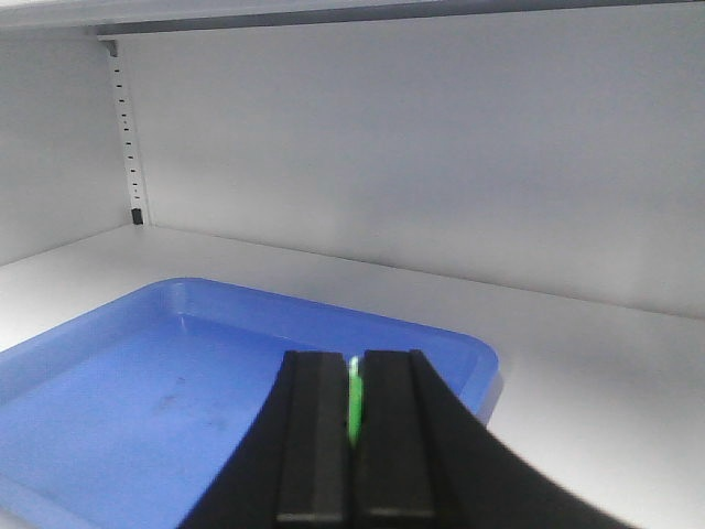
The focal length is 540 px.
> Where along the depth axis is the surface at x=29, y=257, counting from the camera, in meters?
Approximately 0.684 m.
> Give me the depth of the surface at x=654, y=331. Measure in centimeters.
Approximately 47.0 cm.
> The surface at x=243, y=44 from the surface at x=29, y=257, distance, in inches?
Approximately 14.7 in.
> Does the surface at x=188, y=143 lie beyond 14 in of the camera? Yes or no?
Yes.
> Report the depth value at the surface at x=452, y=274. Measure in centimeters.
Approximately 60.1 cm.
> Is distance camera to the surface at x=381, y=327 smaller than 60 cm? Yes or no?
Yes.
